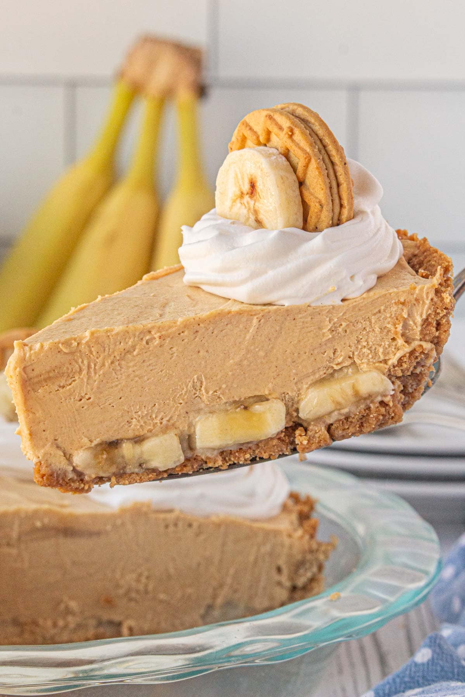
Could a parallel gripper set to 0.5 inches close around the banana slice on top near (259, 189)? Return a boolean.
false
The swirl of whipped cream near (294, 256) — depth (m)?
Maybe 0.325 metres.
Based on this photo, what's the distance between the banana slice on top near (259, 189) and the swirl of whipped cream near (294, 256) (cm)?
Around 2.2 centimetres.
